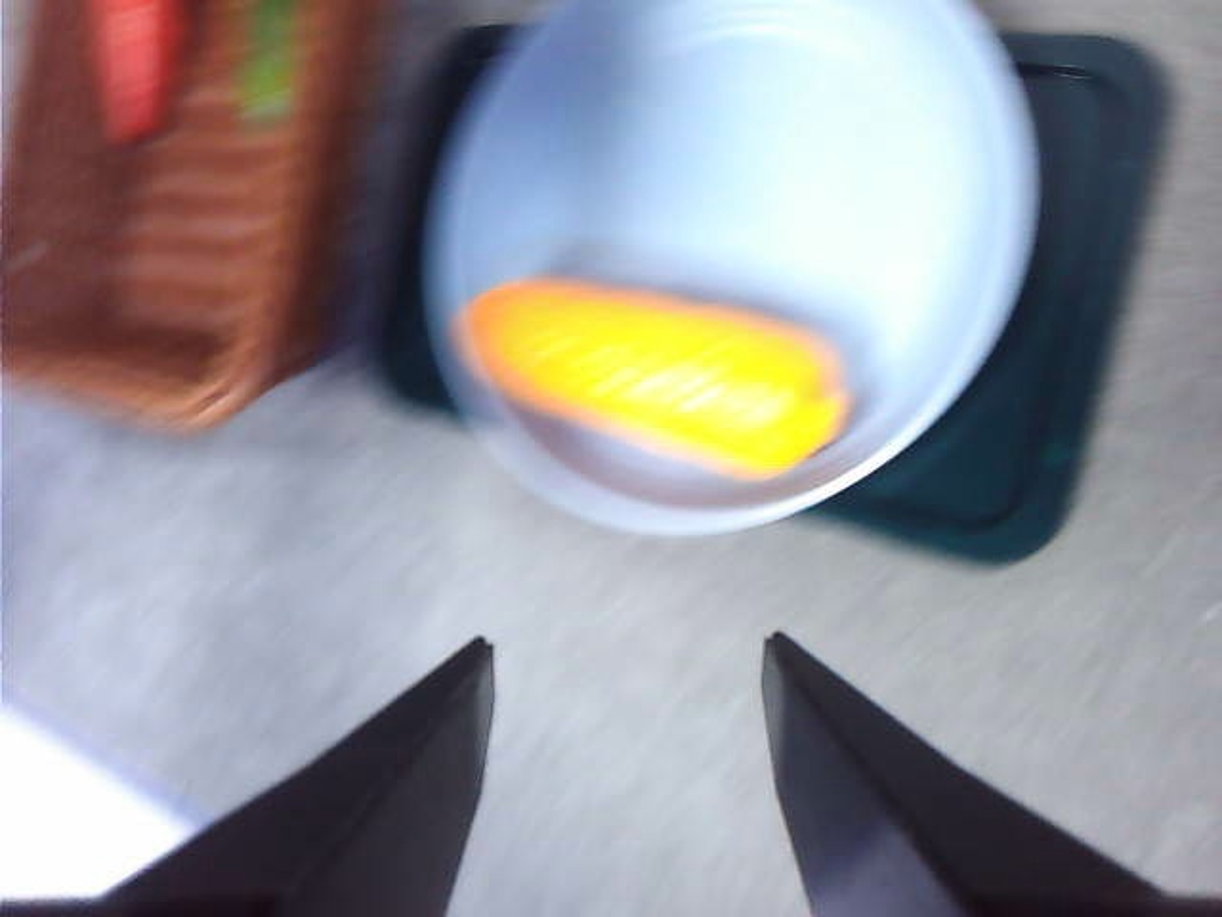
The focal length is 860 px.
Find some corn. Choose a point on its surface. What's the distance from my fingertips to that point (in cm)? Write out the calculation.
Where the fingertips would meet: pixel (633, 662), depth ≈ 12.3 cm
Corn: pixel (728, 390), depth ≈ 25.3 cm
Forward = object depth - fingertip depth = 25.3 - 12.3 = 13.0 cm
Right of the fingertips ≈ 2.9 cm
Down from the fingertips ≈ -4.9 cm
Total distance = √(forward² + right² + down²) = √(13.0² + 2.9² + (-4.9)²) = 14.2 cm
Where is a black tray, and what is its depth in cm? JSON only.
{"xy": [982, 488], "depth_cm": 26.1}
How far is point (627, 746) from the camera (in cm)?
30.5
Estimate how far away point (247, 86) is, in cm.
40.6
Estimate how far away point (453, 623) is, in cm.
34.0
